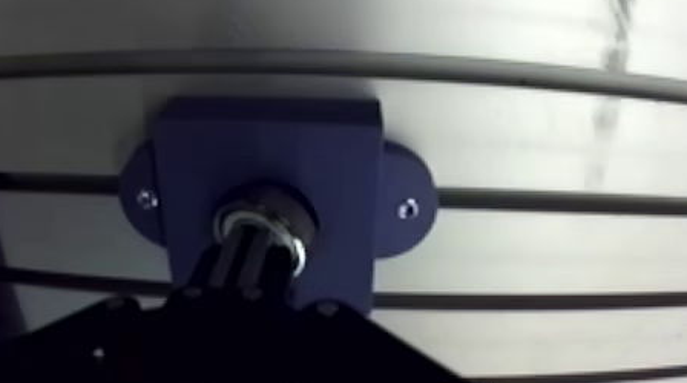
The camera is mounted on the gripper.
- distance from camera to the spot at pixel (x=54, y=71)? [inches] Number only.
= 8
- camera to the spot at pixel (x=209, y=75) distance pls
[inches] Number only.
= 8
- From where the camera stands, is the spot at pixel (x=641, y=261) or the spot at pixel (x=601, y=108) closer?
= spot at pixel (x=601, y=108)
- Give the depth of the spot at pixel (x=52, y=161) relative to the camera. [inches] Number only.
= 9
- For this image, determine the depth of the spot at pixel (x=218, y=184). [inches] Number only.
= 8
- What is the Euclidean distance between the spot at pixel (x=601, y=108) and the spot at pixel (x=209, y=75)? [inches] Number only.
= 6
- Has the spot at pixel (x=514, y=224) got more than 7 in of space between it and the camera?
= yes
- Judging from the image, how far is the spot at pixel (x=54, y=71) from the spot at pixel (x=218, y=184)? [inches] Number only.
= 3
